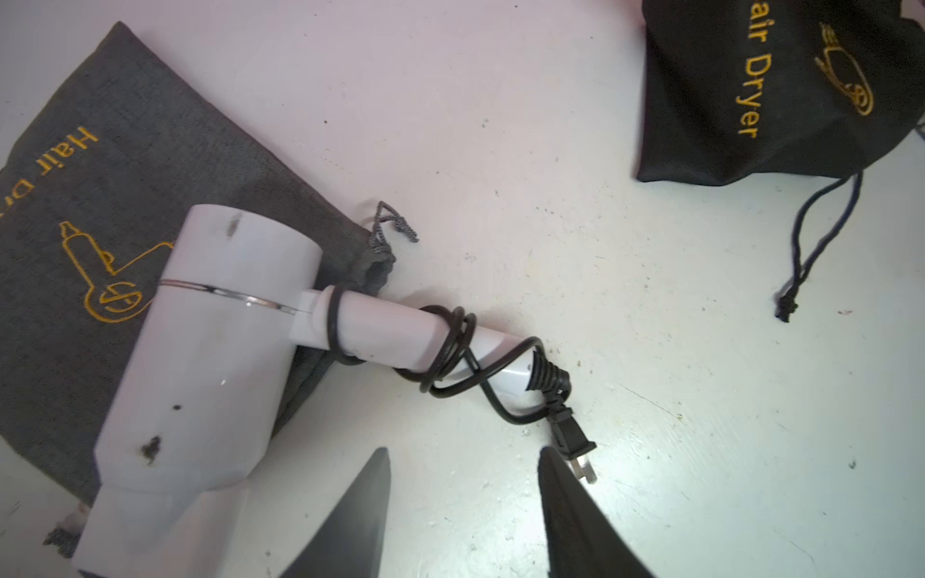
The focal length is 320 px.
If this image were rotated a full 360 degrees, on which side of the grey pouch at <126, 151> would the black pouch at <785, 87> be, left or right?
right
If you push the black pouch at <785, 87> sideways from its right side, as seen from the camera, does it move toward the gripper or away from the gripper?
toward the gripper
